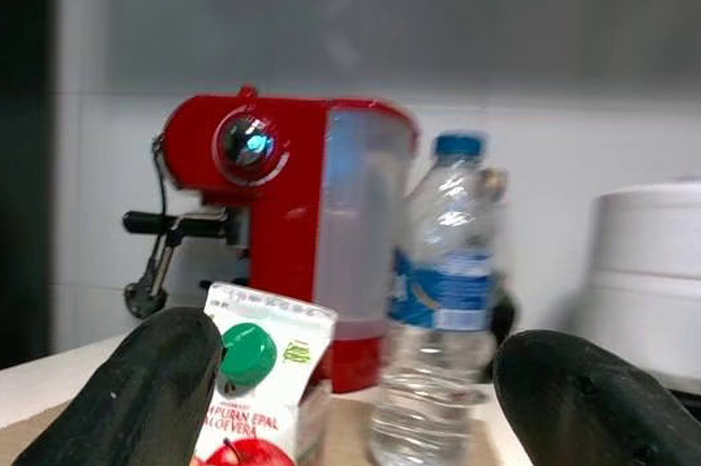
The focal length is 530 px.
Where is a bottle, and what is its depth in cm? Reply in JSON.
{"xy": [442, 344], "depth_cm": 29.8}
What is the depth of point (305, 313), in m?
0.249
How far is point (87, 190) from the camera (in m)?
0.775
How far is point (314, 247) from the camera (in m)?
0.477
